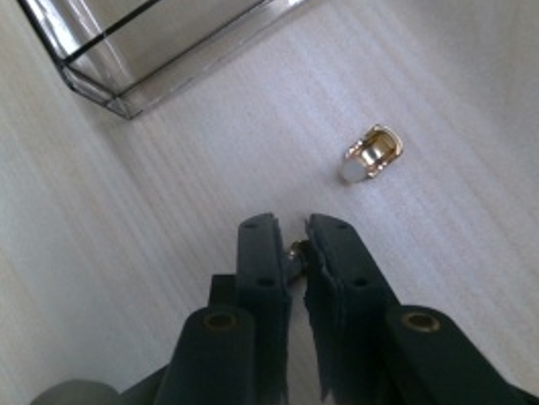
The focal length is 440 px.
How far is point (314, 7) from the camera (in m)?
0.11
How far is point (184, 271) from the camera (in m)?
0.11
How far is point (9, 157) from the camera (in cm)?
11.7
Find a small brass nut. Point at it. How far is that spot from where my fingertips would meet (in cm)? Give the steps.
Where the fingertips would meet: pixel (288, 249), depth ≈ 11.2 cm
Small brass nut: pixel (379, 147), depth ≈ 10.8 cm
Forward = object depth - fingertip depth = 10.8 - 11.2 = -0.4 cm
Right of the fingertips ≈ 2.2 cm
Down from the fingertips ≈ -2.5 cm
Straight-line distance = √(forward² + right² + down²) = √((-0.4)² + 2.2² + (-2.5)²) = 3.4 cm
